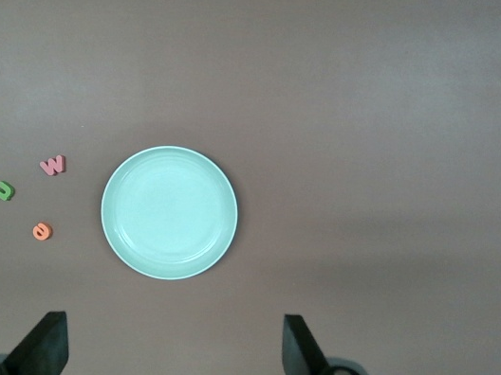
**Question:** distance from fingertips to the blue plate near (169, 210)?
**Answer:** ~39.3 centimeters

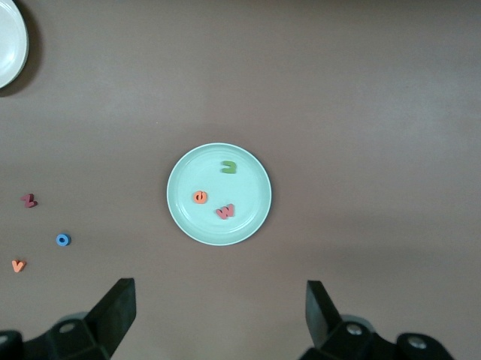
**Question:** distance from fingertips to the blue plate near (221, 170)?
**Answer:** ~41.0 centimeters

